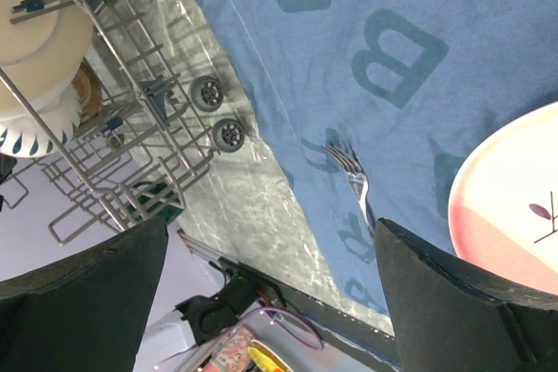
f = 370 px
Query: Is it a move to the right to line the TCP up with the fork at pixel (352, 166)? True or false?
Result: True
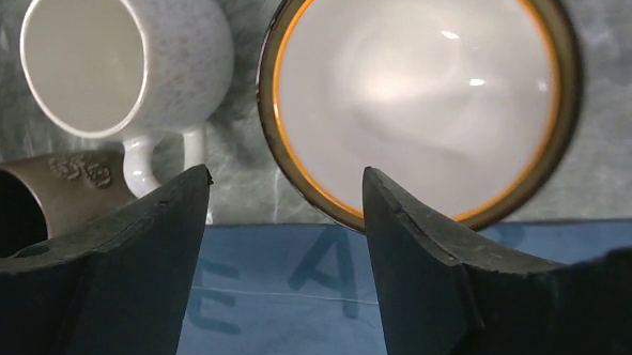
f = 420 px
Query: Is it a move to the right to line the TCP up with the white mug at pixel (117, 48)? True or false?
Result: False
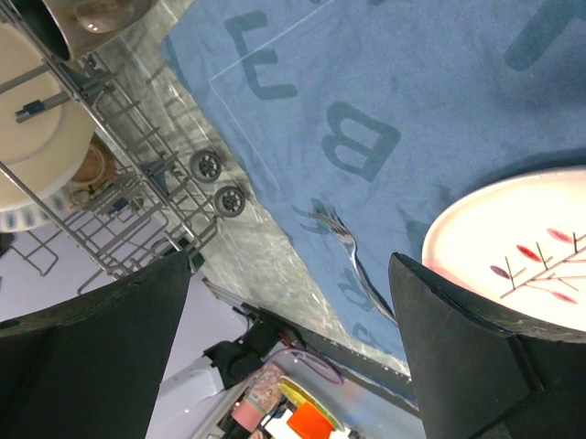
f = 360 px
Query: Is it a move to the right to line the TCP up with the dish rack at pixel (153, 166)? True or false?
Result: False
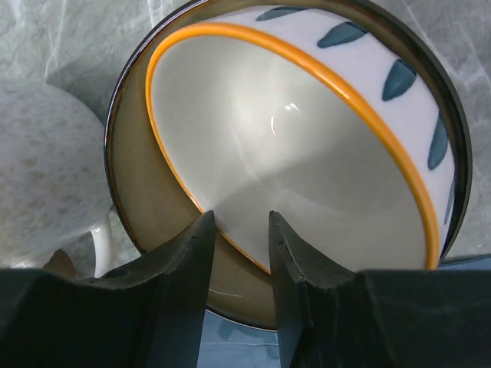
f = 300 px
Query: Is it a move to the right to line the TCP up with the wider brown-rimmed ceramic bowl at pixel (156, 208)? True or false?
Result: False
